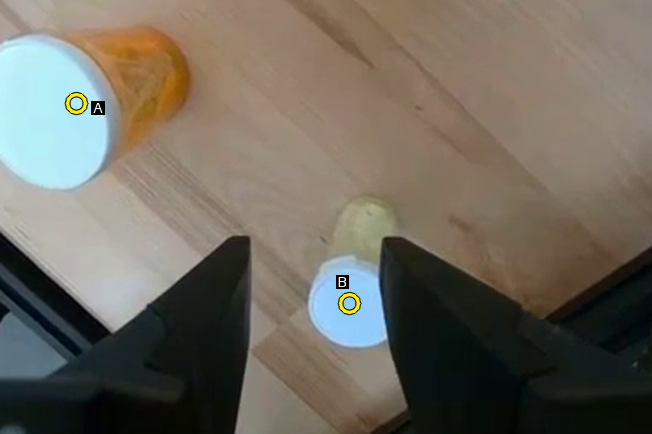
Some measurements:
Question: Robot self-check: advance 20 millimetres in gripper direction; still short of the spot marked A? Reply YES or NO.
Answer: YES

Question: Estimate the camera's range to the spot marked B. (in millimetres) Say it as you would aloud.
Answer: one hundred fifty-six millimetres

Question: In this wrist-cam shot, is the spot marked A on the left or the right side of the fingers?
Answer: left

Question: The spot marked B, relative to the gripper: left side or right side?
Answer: right

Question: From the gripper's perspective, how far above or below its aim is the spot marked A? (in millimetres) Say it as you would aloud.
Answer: up: nineteen millimetres

